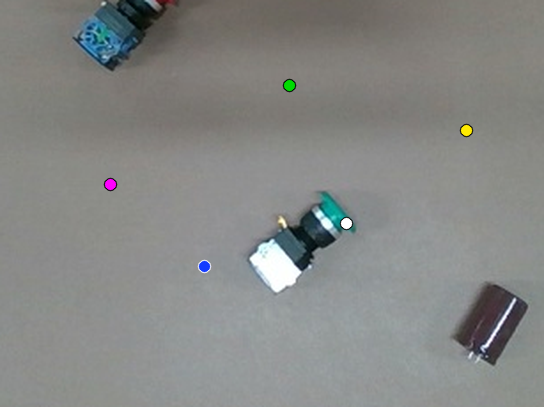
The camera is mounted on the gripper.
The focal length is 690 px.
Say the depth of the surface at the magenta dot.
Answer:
approximately 0.541 metres
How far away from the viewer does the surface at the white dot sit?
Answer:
approximately 0.506 metres
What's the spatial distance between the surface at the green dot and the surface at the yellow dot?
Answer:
approximately 0.144 metres
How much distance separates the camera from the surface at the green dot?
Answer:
approximately 0.539 metres
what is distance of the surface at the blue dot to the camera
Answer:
approximately 0.534 metres
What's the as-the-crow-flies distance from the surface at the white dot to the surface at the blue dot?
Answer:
approximately 0.114 metres
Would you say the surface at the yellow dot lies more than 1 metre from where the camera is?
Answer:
no
